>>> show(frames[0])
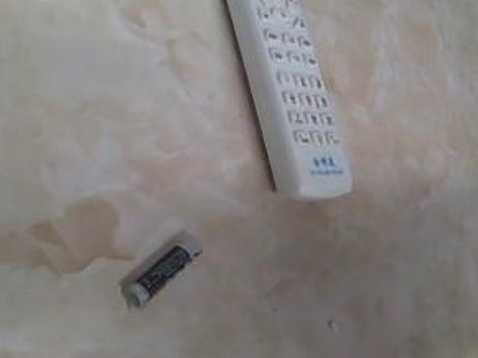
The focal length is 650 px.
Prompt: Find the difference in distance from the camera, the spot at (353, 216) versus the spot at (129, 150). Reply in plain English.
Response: 11.4 centimeters, approximately.

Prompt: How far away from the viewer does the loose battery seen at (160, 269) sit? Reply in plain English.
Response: About 25.6 centimeters from the camera.

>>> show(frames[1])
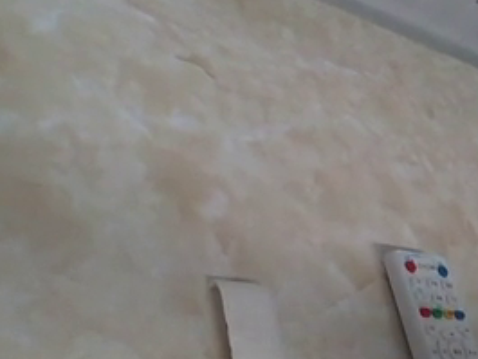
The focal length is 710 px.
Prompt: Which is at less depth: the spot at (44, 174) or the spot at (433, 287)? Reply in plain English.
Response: the spot at (44, 174)

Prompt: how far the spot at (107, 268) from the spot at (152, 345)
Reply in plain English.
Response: Looks like 4.3 centimeters.

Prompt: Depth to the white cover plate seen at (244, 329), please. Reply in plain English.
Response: Looks like 36.5 centimeters.

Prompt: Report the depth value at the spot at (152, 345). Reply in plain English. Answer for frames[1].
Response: Close to 33.4 centimeters.

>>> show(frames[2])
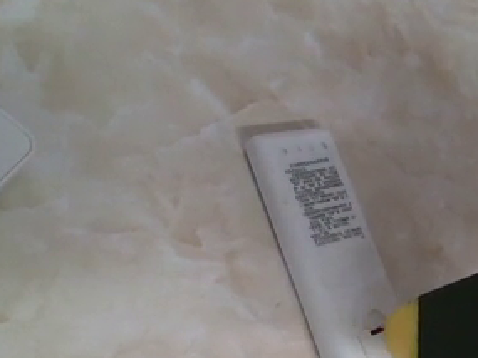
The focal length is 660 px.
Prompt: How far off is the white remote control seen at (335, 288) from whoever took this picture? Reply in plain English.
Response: Roughly 31.1 centimeters.

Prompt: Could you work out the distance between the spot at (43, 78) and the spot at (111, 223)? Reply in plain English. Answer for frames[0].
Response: I'd say 6.2 centimeters.

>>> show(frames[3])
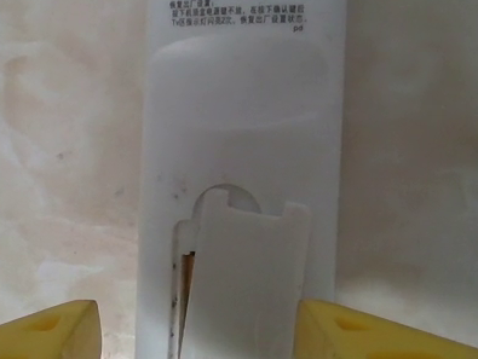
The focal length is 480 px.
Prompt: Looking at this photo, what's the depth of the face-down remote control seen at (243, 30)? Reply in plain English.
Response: It's roughly 10.7 centimeters from the lens.

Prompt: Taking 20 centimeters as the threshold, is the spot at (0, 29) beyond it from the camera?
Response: no

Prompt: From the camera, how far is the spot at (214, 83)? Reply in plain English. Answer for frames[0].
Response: It's roughly 32.7 centimeters from the lens.

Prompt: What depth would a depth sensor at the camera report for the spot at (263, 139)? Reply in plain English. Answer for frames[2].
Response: Its depth is about 33.4 centimeters.

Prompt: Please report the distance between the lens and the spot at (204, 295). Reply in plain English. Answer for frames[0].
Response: About 28.1 centimeters.

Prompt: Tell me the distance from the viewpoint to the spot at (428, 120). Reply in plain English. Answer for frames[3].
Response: Close to 12.0 centimeters.

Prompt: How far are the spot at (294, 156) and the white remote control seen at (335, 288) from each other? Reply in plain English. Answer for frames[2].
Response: Roughly 6.9 centimeters.

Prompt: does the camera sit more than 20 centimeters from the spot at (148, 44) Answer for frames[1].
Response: yes

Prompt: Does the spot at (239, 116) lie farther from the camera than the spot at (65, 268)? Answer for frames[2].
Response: yes

